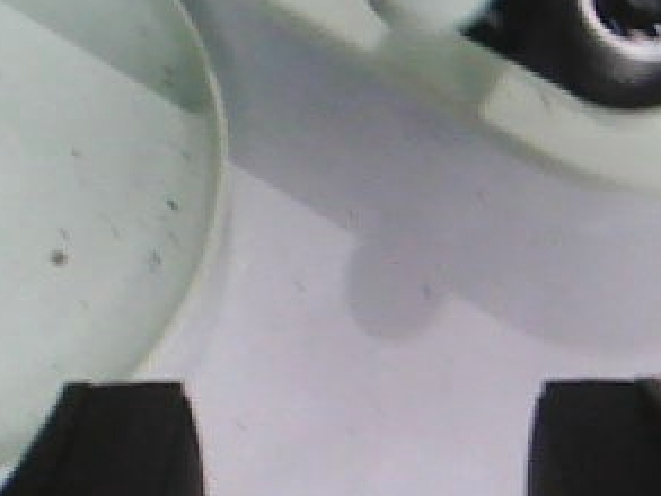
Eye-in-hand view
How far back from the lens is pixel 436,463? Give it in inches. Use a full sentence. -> Relative to the camera, pixel 436,463 sits at a depth of 12.3 inches.
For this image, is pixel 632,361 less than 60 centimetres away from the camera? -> yes
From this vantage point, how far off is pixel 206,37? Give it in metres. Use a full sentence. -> Looking through the camera, pixel 206,37 is about 0.327 metres away.
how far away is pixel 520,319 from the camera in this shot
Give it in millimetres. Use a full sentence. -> The estimated depth of pixel 520,319 from the camera is 314 millimetres.
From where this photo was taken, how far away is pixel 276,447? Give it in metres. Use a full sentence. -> Pixel 276,447 sits 0.315 metres from the camera.
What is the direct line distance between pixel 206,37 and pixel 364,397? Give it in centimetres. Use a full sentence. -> distance from pixel 206,37 to pixel 364,397 is roughly 11.5 centimetres
